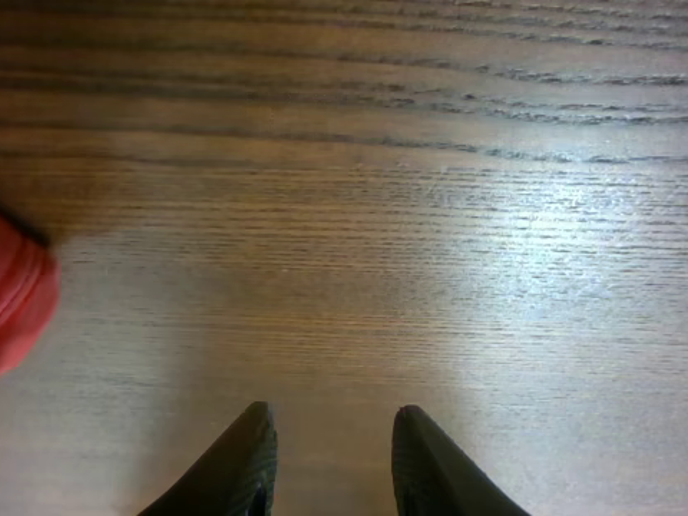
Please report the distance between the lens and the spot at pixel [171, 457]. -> 0.241 m.
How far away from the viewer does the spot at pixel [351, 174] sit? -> The depth is 0.125 m.
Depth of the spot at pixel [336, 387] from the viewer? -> The camera is 0.193 m from the spot at pixel [336, 387].
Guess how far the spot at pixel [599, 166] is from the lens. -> About 0.123 m from the camera.
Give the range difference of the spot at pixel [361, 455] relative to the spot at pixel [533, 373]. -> About 0.049 m further away.
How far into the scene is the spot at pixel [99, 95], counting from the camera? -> Maybe 0.112 m.
